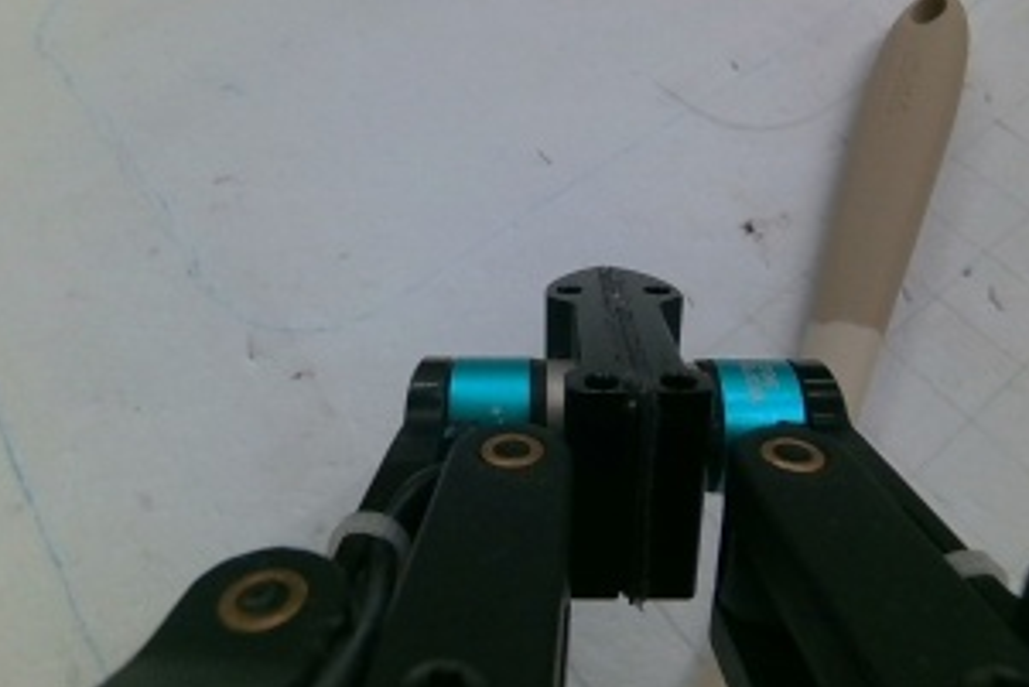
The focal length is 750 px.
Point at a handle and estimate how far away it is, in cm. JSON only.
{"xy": [890, 176], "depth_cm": 18.4}
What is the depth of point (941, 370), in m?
0.167
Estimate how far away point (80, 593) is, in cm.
14.8
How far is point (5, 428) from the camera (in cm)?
16.6
